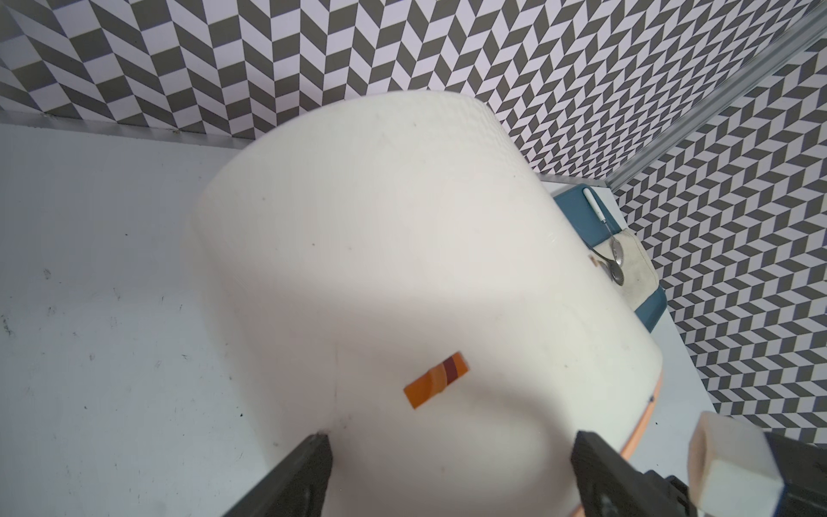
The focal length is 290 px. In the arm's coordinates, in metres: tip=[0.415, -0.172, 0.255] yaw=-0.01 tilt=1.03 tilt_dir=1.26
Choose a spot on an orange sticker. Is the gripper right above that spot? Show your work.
Orange sticker: pixel (436, 378)
Going straight down, the gripper lands at: (430, 434)
Error right in the picture ≈ 0.000 m
Error up in the picture ≈ 0.016 m
Picture right, in the arm's axes = (cos(yaw), sin(yaw)) = (cos(-0.01), sin(-0.01)) = (1.000, -0.010)
Picture up, in the arm's axes = (-sin(yaw), cos(yaw)) = (0.010, 1.000)
Move = error right × picture right + error up × picture up = 0.000 × (1.000, -0.010) + 0.016 × (0.010, 1.000) = (0.000, 0.016) m
Goal = tip + move = (0.415, -0.172) + (0.000, 0.016) = (0.415, -0.156) m
Length of the move = √(0.000² + 0.016²) = 0.016 m
Lined up (within 0.02 m)? 0.016 < 0.02, so yes
